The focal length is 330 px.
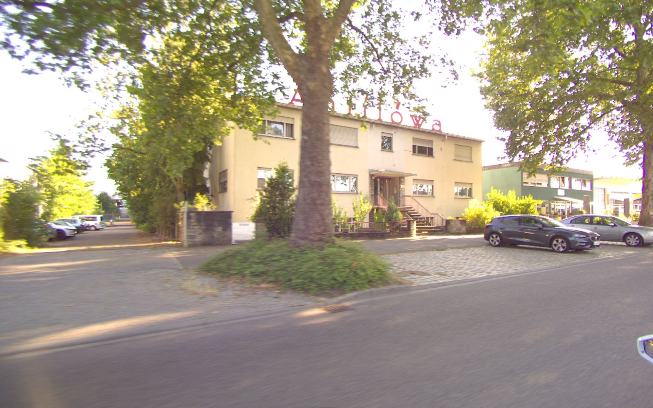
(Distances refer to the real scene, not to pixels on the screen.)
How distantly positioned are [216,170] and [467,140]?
71.9ft

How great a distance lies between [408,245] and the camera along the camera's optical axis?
48.9 feet

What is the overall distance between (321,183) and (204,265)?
381 centimetres

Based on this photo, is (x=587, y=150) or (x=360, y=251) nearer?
(x=360, y=251)

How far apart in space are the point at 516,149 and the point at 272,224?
16.2 meters

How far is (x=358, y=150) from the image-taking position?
24130 mm

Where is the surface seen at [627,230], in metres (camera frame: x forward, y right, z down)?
(16.01, 14.28, 1.08)

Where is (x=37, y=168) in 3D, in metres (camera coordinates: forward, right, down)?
(1.51, -1.31, -0.16)

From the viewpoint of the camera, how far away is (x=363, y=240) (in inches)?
697

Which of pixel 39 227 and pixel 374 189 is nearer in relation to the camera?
pixel 39 227

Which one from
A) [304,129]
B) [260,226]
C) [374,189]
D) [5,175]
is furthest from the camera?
[374,189]

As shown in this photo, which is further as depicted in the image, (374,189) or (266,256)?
(374,189)

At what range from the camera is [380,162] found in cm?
2519

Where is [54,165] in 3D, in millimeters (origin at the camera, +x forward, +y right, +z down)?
(1559, -1276, -183)

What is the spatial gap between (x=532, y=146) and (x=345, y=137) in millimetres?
12613

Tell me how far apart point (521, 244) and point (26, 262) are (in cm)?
1756

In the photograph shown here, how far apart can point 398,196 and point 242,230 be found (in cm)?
1466

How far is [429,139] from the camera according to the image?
92.1 feet

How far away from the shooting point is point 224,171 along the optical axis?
21.2 m

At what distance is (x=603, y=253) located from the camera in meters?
12.5

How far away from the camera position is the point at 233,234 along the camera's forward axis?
1466cm

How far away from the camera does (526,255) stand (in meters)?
12.1

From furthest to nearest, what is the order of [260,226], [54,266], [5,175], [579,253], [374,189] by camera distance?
[374,189], [260,226], [579,253], [54,266], [5,175]
